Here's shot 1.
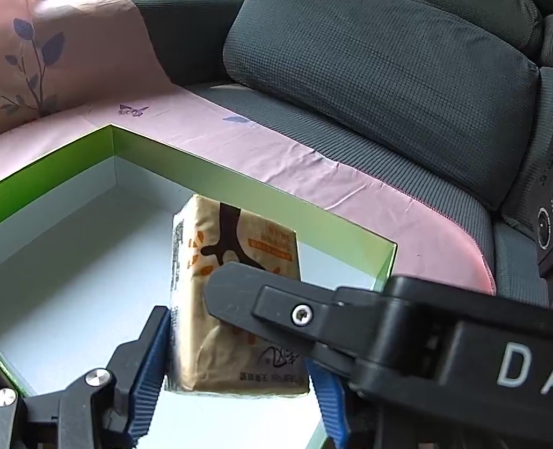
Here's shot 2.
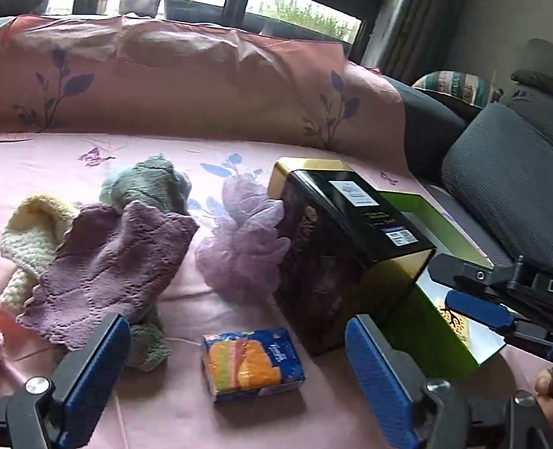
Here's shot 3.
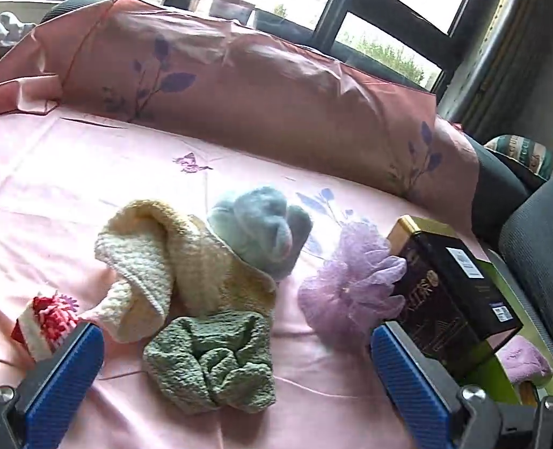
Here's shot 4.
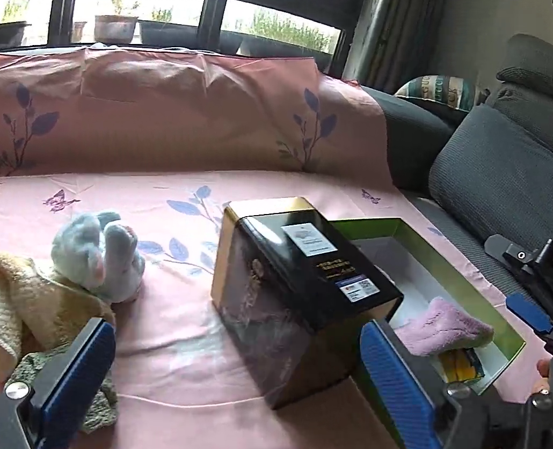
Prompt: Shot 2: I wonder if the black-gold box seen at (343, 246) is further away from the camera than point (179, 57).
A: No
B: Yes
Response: A

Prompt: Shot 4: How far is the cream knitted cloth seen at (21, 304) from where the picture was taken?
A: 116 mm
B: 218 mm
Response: B

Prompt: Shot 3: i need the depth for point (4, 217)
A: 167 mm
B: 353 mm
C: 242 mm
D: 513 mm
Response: C

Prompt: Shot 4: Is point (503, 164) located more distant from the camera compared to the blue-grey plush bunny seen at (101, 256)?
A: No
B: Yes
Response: B

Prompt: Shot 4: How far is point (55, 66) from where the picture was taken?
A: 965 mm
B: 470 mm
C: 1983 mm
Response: B

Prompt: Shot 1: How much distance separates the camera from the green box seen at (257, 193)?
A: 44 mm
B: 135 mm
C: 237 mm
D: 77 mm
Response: C

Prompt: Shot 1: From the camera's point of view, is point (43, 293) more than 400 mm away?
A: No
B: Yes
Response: A

